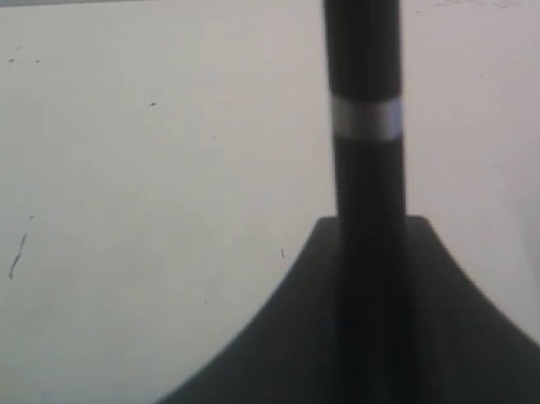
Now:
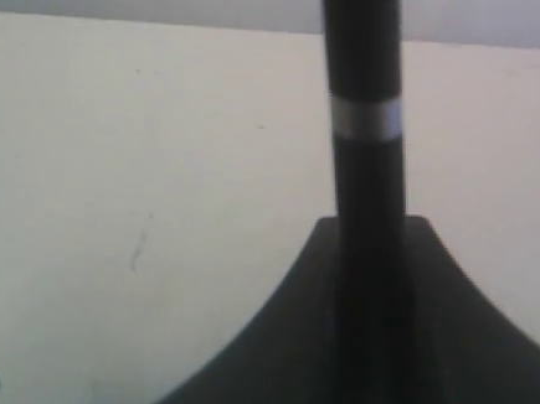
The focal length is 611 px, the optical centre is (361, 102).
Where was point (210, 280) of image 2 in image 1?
[103, 277]
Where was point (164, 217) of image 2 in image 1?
[46, 216]
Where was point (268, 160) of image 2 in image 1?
[161, 138]
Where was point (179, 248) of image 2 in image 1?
[66, 248]
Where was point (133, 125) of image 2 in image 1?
[4, 120]
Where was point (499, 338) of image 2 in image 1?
on the gripper
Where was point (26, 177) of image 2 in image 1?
out of view
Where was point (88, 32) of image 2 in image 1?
out of view
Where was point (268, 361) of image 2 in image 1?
on the gripper
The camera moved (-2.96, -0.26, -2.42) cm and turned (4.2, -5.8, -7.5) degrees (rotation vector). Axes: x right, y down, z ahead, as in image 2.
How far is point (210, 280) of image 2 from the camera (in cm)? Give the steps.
In image 1: (103, 277)
Lens distortion: small
Corrected for the turn = (103, 277) rotated by (-4.2, 5.8, 7.5) degrees = (146, 288)
Disparity in x = 146 − 210 = -64 px
Pixels from centre = 146 − 361 = -215 px
Depth = (focal length × move right − pixels from centre × move ahead) / disparity = (611 × (-2.96) − (-215) × (-2.42)) / (-64) = (-1808.56 − 520.3) / (-64) = -2328.86 / (-64) = 36.4 cm
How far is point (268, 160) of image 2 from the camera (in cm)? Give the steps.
In image 1: (161, 138)
Lens distortion: small
Corrected for the turn = (161, 138) rotated by (-4.2, 5.8, 7.5) degrees = (221, 160)
Disparity in x = 221 − 268 = -47 px
Pixels from centre = 221 − 361 = -140 px
Depth = (focal length × move right − pixels from centre × move ahead) / disparity = (611 × (-2.96) − (-140) × (-2.42)) / (-47) = (-1808.56 − 338.8) / (-47) = -2147.36 / (-47) = 45.7 cm
